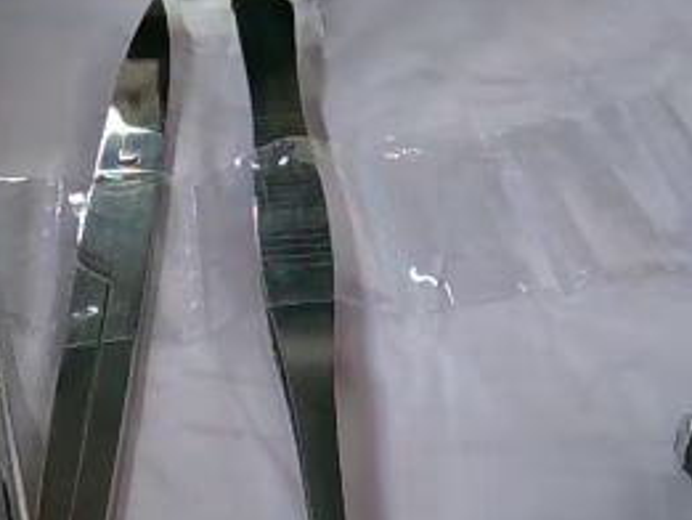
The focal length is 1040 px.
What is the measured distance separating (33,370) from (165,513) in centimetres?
2.6

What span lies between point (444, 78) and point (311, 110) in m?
0.021

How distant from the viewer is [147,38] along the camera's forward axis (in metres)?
0.162

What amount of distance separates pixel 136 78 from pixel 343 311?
0.192ft

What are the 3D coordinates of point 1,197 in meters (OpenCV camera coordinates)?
(-0.045, -0.008, 0.133)

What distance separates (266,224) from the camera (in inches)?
5.08

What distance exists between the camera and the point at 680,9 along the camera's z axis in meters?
0.170

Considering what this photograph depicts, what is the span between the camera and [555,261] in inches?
4.98

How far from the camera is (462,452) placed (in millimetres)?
105

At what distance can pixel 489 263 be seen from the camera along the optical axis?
12.6 centimetres

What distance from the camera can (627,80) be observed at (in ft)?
0.509

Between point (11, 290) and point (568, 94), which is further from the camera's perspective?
point (568, 94)

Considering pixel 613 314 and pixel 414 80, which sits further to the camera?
pixel 414 80

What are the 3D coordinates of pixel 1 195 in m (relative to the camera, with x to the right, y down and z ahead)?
(-0.045, -0.009, 0.133)

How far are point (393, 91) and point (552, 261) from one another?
40mm

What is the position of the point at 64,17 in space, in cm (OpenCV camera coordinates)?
(-4.6, -3.9, 17.0)

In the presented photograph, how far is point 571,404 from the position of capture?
11.0cm

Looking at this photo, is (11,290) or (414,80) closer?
(11,290)

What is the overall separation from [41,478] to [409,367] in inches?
1.61

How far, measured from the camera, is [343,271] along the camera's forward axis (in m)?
0.124

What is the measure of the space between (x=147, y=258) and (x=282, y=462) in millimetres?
35
